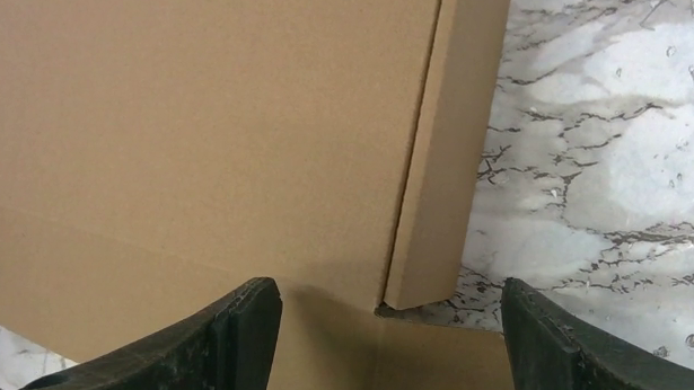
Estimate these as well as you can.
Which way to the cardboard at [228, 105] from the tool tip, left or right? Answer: To line up with the cardboard at [228, 105], the gripper must shift left.
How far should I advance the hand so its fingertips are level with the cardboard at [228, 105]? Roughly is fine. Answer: Looking down the gripper's axis, the fingertips are behind the cardboard at [228, 105] by 7 cm.
